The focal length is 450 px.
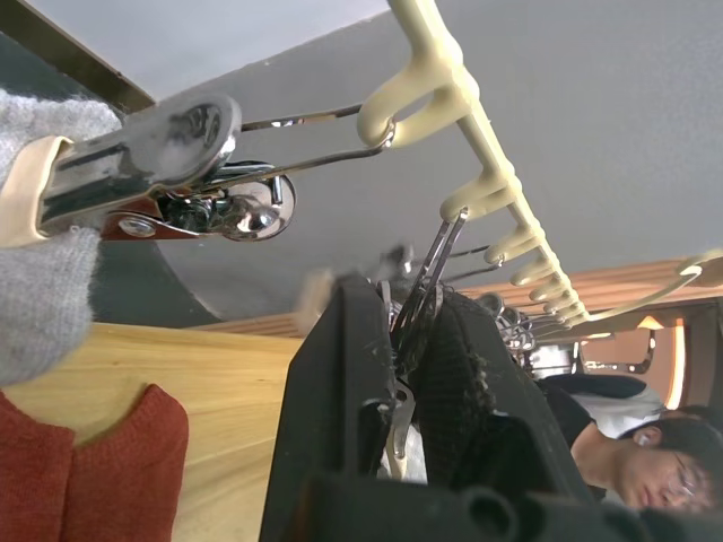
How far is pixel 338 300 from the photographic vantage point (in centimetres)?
8.1

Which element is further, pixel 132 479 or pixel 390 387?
pixel 132 479

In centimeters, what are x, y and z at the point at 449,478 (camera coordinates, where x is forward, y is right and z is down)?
(6.8, 1.4, 3.2)

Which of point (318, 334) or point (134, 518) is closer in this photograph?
point (318, 334)

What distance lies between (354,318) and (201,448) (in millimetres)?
324

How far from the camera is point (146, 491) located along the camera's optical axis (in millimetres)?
293

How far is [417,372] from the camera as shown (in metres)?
0.088

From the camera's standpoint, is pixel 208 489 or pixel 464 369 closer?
pixel 464 369

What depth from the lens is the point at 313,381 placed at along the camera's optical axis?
68 millimetres

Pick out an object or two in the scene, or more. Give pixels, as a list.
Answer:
- person (654, 473)

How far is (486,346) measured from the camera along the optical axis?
73 millimetres

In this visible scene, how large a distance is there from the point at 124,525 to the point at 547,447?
30.4 cm

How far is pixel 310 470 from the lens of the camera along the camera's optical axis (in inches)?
2.33

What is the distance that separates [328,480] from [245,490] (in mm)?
371

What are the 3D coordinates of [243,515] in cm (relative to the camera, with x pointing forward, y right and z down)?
(35.7, -9.3, 19.7)

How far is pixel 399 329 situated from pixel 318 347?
0.022 m

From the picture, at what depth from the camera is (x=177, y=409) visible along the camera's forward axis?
0.335 metres

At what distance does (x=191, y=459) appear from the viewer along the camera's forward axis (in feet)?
1.099
